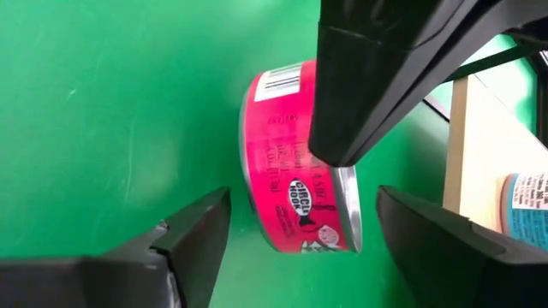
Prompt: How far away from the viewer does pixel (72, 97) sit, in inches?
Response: 4.5 inches

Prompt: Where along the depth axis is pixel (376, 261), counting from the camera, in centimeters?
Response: 20.1 centimeters

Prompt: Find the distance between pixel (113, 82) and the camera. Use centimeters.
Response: 12.3 centimeters

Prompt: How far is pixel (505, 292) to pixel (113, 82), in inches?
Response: 5.8 inches

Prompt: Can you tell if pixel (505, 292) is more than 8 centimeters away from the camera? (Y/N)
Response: N

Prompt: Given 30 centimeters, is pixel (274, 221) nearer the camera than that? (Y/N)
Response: Y

